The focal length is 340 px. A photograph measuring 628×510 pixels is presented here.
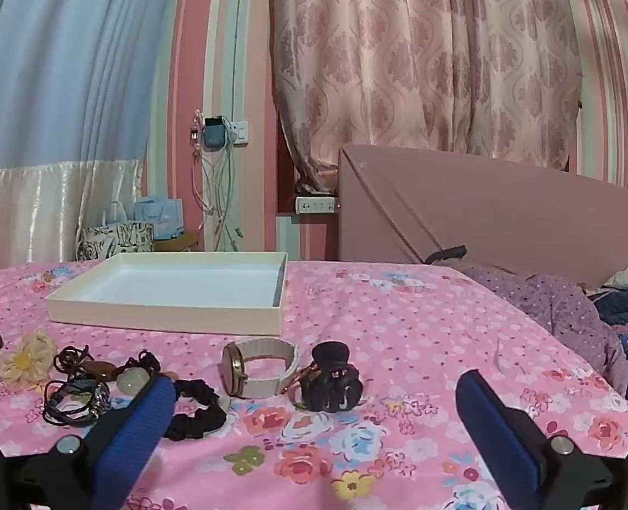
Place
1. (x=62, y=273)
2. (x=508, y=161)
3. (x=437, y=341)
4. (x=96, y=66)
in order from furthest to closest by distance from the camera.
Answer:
(x=508, y=161) > (x=96, y=66) > (x=62, y=273) > (x=437, y=341)

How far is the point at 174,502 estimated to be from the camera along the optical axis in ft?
0.489

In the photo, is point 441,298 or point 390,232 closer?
point 441,298

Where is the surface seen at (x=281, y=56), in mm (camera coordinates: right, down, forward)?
(-117, -722, 1085)

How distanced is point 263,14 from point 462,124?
2.987 ft

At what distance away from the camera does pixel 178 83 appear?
1.175 metres

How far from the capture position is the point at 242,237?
1.317 meters

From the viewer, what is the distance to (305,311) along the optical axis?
1.400ft

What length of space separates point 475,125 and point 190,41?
1.205 meters

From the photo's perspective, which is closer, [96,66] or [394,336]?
[394,336]

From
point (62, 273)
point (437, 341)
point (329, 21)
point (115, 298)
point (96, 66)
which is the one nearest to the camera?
point (437, 341)

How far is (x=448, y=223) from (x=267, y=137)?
2.469 feet

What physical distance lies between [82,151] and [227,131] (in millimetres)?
583

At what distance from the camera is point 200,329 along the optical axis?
36.3 cm

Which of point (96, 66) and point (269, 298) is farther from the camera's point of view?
point (96, 66)

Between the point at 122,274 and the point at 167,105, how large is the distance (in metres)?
0.935

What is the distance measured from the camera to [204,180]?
1.273 meters

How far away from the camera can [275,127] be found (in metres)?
1.226

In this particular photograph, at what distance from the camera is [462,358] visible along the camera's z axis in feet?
1.021

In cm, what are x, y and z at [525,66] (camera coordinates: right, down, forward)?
(91.0, -83.3, 109.7)

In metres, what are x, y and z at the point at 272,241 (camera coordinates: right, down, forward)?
(-0.162, -0.052, 1.330)

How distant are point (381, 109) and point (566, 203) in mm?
929

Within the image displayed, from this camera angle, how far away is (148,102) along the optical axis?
1174 millimetres
